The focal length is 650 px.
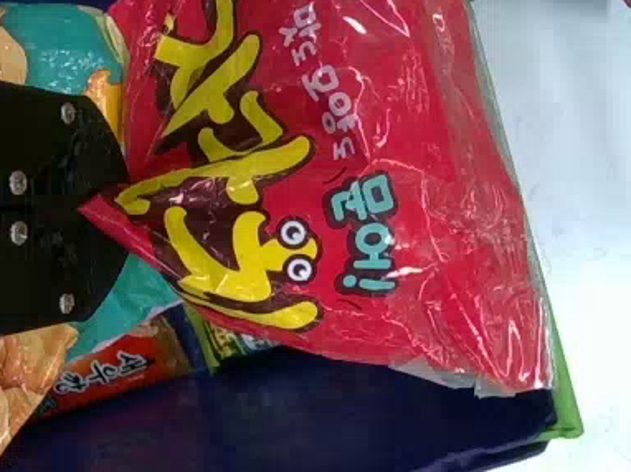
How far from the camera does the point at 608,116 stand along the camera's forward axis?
731 mm

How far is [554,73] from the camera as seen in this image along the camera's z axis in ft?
2.39

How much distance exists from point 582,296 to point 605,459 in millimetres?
198

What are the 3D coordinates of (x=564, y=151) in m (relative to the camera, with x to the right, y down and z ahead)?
(0.287, -0.099, 0.734)

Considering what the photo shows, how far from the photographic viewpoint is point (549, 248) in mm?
742

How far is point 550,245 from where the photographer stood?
0.74m

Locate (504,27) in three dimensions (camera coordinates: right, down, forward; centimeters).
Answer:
(21.6, -24.0, 72.4)

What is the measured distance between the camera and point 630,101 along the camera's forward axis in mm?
729

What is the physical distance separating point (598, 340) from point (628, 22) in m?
0.38

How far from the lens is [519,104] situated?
729mm

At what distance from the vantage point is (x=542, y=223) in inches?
29.15

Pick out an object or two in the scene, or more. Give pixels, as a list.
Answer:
- red bag (327, 127)

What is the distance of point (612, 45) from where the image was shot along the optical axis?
2.381ft
